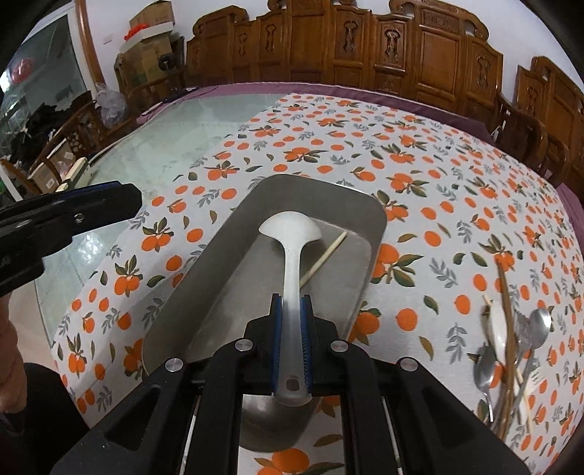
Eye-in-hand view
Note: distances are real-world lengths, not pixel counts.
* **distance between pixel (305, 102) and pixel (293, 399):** 58.0cm
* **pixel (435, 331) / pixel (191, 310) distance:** 21.1cm
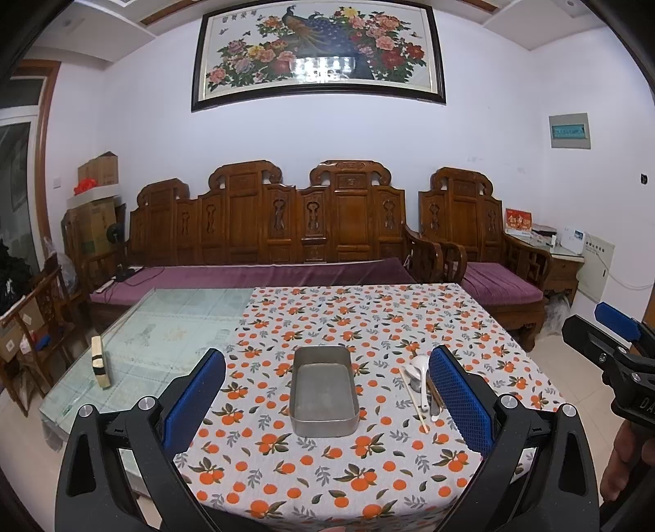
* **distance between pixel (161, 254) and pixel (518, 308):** 235.9cm
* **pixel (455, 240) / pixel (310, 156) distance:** 112.3cm
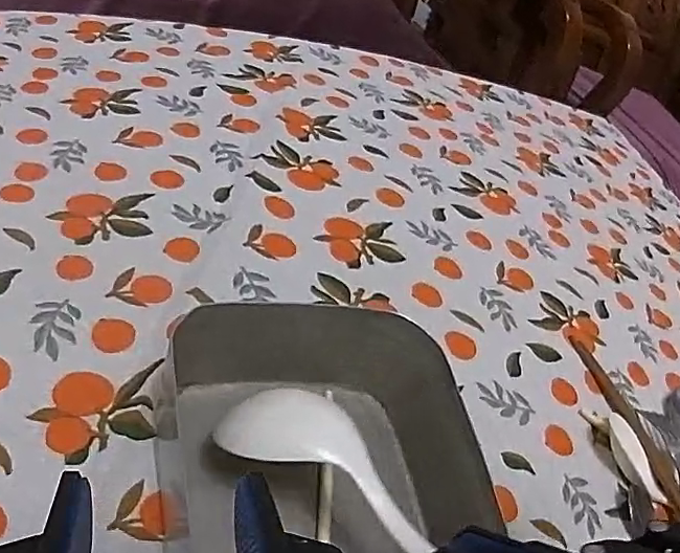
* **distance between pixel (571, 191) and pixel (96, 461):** 51.0cm
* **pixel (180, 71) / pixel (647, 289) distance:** 43.9cm
